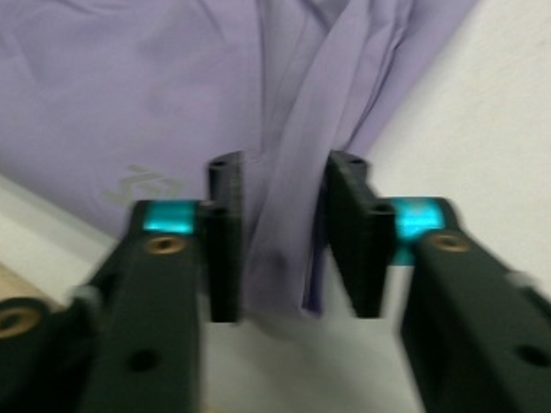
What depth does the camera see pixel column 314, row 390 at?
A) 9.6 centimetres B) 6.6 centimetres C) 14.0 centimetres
A

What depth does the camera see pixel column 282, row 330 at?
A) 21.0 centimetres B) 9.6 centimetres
B

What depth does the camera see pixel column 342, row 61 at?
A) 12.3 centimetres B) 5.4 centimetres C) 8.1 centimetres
A

